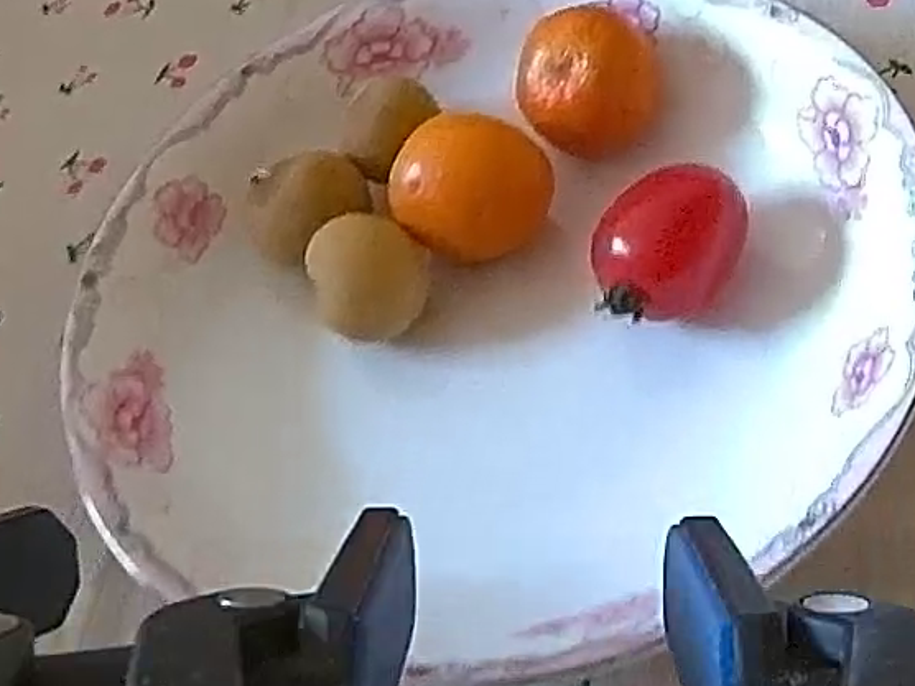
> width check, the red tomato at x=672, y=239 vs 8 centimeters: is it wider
no
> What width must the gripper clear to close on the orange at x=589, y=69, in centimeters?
about 3.3 centimeters
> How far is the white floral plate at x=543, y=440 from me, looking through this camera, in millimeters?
about 250 millimeters
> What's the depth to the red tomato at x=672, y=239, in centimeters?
about 24.7 centimeters
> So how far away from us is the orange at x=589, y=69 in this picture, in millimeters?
about 272 millimeters
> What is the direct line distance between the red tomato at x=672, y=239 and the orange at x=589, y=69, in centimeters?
about 4.8 centimeters
